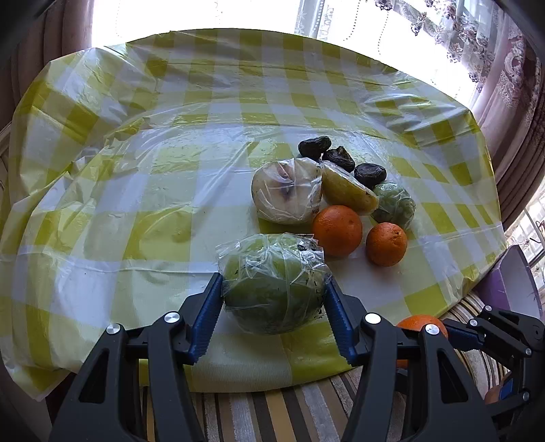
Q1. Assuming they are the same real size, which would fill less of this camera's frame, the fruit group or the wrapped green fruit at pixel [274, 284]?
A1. the fruit group

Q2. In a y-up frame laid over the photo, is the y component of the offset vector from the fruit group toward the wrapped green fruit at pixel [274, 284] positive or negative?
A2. negative

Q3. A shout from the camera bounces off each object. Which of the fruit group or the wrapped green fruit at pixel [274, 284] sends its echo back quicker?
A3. the wrapped green fruit

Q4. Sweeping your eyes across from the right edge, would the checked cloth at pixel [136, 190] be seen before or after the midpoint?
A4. after

